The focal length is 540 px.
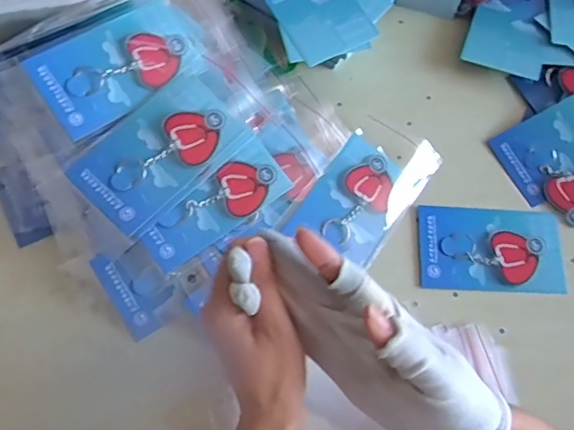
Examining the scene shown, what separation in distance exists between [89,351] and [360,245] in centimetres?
25.0

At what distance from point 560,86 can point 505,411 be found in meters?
0.382

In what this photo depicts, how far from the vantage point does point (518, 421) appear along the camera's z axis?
12.88 inches

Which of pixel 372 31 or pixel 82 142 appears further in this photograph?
pixel 372 31

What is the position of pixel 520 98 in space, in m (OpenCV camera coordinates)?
(0.247, -0.123, 0.559)

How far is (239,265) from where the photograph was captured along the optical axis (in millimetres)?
304

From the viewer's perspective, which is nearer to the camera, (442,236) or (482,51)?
(442,236)

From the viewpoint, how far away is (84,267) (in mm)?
460

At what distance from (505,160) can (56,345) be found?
450 millimetres

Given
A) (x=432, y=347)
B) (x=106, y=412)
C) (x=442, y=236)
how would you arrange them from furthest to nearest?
1. (x=442, y=236)
2. (x=106, y=412)
3. (x=432, y=347)

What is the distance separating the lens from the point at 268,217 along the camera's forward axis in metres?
0.475

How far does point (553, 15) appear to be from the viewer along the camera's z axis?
0.569m

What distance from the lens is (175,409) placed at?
17.47 inches

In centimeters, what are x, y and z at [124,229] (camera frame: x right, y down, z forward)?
(-13.2, 1.2, 44.1)

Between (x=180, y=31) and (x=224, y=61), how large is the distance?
4.7 centimetres

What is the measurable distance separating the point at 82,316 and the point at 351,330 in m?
0.262

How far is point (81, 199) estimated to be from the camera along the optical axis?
44.9 centimetres

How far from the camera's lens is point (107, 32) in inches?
18.93

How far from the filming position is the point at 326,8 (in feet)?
1.690

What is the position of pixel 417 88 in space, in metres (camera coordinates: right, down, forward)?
(0.137, -0.134, 0.561)

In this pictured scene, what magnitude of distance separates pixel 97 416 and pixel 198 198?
19.8 cm

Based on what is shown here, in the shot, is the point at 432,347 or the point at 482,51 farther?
the point at 482,51

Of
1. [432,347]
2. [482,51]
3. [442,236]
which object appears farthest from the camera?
[482,51]
